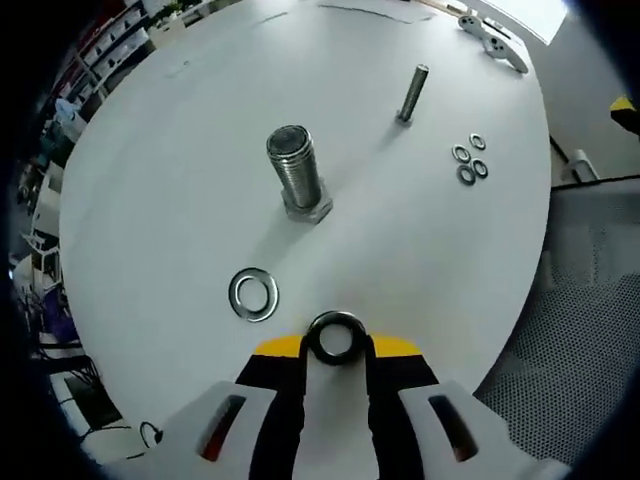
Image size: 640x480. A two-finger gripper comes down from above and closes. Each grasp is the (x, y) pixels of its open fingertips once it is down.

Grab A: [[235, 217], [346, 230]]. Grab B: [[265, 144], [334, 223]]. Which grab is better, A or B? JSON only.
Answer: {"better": "B", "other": "misses"}

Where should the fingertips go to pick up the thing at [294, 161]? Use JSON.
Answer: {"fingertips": [[267, 179], [332, 181]]}

